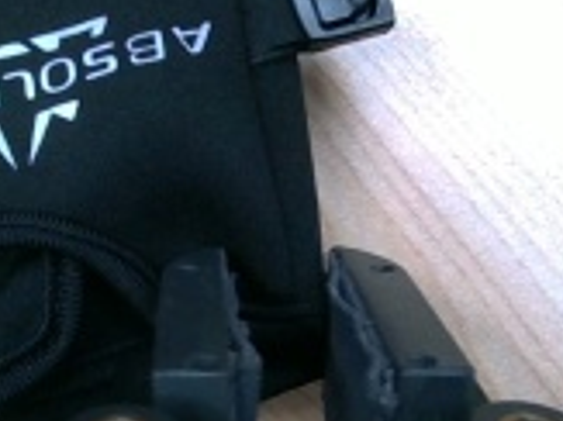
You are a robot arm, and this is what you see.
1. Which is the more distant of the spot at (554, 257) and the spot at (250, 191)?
the spot at (554, 257)
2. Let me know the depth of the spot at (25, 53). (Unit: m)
0.106m
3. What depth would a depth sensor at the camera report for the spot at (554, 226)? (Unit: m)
0.121m
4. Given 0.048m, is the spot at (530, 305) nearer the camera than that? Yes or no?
no
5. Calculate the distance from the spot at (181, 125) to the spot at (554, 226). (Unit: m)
0.063m
